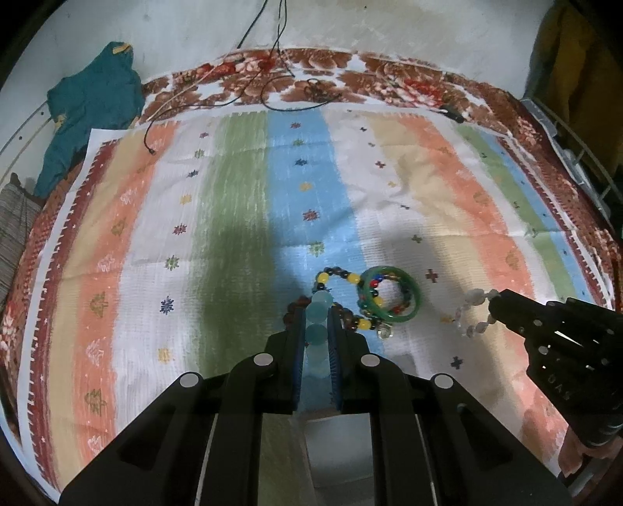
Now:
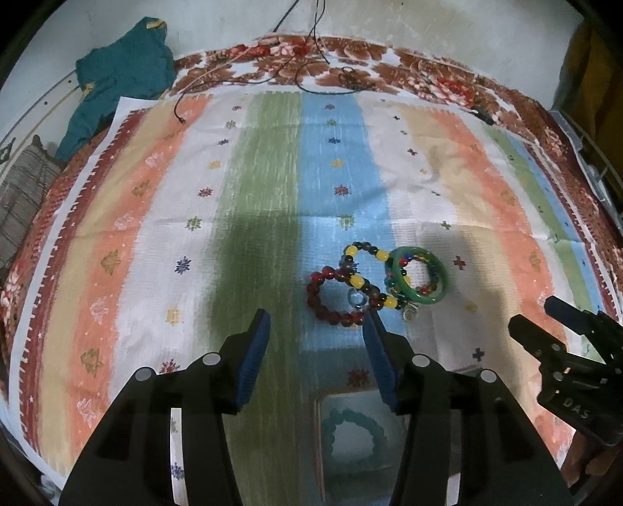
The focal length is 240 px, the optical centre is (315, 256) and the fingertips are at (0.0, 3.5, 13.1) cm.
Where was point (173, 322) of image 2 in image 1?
[165, 361]
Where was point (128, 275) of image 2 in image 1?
[117, 317]
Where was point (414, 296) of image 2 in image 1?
[386, 316]
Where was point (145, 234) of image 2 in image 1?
[128, 275]
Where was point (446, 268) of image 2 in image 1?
[419, 283]
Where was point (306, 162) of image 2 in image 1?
[275, 189]
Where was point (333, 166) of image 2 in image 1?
[301, 190]
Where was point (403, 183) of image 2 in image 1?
[371, 200]
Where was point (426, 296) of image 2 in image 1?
[399, 314]
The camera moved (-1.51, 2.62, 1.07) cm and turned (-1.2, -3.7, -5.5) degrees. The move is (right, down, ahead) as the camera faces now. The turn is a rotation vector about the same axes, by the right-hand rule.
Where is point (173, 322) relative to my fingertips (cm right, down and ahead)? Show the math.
Same point in image 1: (165, 361)
Lens distortion: too large to triangulate
Estimated depth ≈ 20.8 cm
Right of the camera ≈ -14.7 cm
Down from the camera ≈ 6.8 cm
Offset = (right, down, depth) − fingertips = (-14.7, 6.8, 20.8) − (0.0, 3.5, 13.1) = (-14.7, 3.3, 7.7) cm
If I closed now, would that point be between the fingertips? no
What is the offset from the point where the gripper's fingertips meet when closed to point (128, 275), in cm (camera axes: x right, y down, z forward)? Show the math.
Same point in image 1: (117, 317)
Lens distortion: too large to triangulate
Estimated depth ≈ 22.8 cm
Right of the camera ≈ -23.1 cm
Down from the camera ≈ 2.3 cm
Offset = (right, down, depth) − fingertips = (-23.1, 2.3, 22.8) − (0.0, 3.5, 13.1) = (-23.1, -1.2, 9.7) cm
If I closed now, would that point be between the fingertips? no
